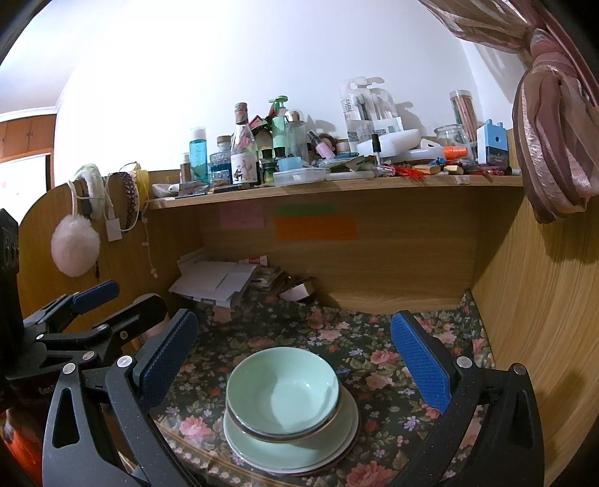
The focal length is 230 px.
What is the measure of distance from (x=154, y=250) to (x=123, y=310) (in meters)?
0.476

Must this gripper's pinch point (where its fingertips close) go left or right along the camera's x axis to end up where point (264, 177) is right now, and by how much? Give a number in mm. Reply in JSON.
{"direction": "left", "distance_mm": 53}

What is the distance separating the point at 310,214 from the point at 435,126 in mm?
380

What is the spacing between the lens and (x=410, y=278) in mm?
515

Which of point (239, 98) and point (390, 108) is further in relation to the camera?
point (239, 98)

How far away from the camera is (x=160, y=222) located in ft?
1.721

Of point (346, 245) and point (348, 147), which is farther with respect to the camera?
point (346, 245)

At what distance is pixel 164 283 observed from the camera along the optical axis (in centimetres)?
53.2

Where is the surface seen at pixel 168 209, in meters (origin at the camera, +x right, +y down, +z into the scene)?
(-0.337, -0.109, 0.553)

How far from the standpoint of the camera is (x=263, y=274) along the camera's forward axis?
0.571 metres

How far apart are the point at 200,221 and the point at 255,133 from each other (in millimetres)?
333

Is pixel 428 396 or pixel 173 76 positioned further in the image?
pixel 173 76

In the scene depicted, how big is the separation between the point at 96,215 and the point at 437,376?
53.5cm

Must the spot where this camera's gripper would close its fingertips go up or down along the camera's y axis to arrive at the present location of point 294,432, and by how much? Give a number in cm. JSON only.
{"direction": "down", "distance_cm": 16.0}

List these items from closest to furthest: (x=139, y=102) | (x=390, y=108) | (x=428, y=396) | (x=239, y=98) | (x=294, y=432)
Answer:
1. (x=428, y=396)
2. (x=294, y=432)
3. (x=390, y=108)
4. (x=239, y=98)
5. (x=139, y=102)

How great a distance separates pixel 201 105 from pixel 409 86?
589mm

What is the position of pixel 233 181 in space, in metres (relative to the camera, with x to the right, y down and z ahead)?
(-0.113, -0.128, 0.409)

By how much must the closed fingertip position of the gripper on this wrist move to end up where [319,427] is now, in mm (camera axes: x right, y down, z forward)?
(28, 163, 73)

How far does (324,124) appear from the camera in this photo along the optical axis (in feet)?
1.616

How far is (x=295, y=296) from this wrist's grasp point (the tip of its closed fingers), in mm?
424

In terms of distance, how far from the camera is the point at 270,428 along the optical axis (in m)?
0.224

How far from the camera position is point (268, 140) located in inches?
19.06

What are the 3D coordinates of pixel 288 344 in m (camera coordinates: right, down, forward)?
(-0.012, 0.207, 0.481)

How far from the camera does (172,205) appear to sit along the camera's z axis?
1.381ft

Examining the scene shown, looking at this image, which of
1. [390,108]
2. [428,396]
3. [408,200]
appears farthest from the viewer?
[408,200]

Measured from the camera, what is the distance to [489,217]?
13.91 inches

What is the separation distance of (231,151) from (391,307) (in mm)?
520
